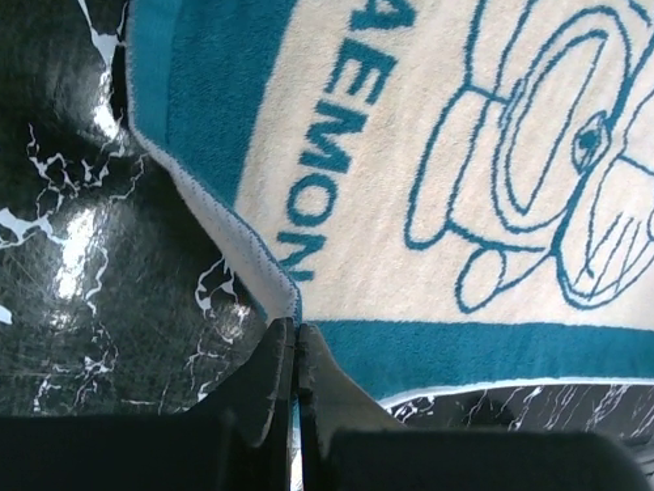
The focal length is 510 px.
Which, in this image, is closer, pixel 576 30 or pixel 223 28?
pixel 223 28

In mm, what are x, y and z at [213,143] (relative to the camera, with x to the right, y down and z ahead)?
(-43, -39, 195)

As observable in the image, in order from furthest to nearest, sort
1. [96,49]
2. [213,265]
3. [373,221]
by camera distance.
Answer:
[373,221] > [213,265] > [96,49]

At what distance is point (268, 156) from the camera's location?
0.687ft

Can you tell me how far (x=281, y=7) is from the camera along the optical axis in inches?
7.37

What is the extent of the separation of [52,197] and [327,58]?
0.116 meters

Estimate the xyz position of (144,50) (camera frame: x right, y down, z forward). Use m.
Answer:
(-0.060, -0.064, 0.167)

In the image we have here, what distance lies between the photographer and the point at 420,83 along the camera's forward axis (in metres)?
0.235

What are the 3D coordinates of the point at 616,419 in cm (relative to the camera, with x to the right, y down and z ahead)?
(33.8, 20.3, 59.7)

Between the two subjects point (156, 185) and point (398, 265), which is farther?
point (398, 265)

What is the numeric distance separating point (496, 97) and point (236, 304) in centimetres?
16.5

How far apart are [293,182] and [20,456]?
0.637 ft

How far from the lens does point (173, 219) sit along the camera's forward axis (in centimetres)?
19.6

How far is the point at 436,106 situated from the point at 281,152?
8.2 centimetres

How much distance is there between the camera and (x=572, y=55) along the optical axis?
28.1cm

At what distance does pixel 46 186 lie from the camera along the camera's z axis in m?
0.166

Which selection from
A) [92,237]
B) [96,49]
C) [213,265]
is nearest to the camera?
[96,49]

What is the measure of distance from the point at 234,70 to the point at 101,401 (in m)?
0.146

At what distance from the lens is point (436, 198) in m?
0.268

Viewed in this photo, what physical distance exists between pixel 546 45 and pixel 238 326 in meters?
0.209

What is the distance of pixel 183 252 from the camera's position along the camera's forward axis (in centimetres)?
20.4

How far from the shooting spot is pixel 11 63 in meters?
0.148

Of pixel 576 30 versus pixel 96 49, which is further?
pixel 576 30
